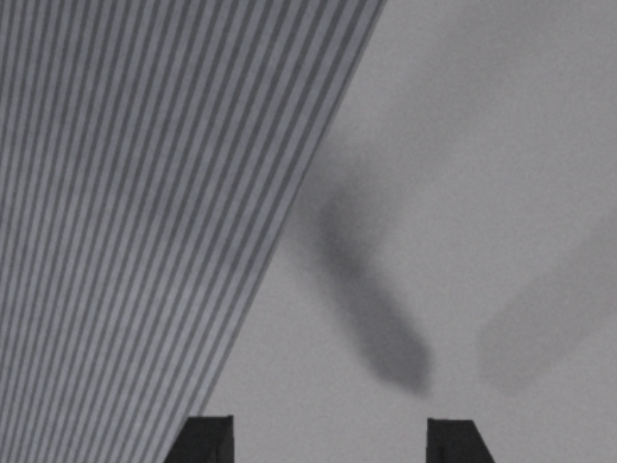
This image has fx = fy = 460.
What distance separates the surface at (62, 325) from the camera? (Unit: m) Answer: 1.382 m
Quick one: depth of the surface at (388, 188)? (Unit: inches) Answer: 6.2 in
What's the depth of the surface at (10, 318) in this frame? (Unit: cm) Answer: 146.0 cm
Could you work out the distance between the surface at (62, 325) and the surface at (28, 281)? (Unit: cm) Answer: 16.4 cm
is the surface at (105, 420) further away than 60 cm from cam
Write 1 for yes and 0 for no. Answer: 1
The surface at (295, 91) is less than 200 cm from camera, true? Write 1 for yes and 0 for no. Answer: 1
